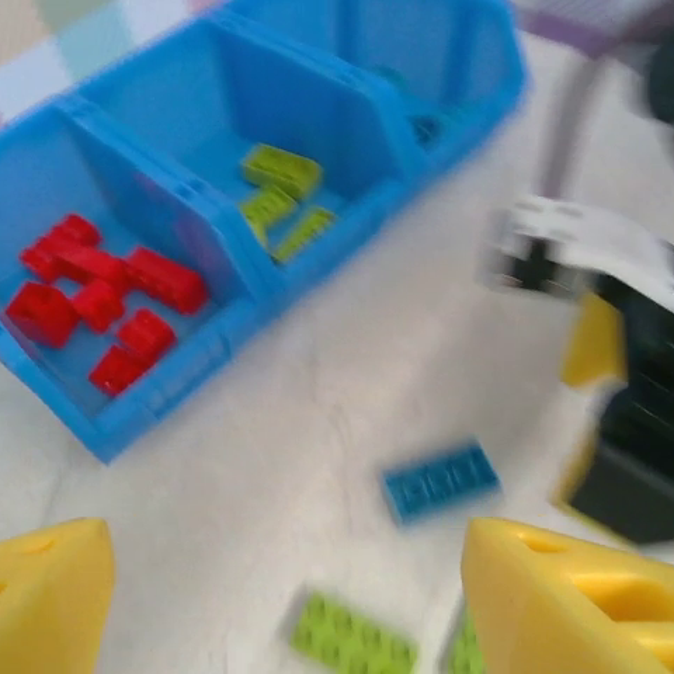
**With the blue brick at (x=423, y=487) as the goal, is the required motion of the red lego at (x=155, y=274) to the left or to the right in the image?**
right

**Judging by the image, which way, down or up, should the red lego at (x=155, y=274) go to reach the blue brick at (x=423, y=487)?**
down

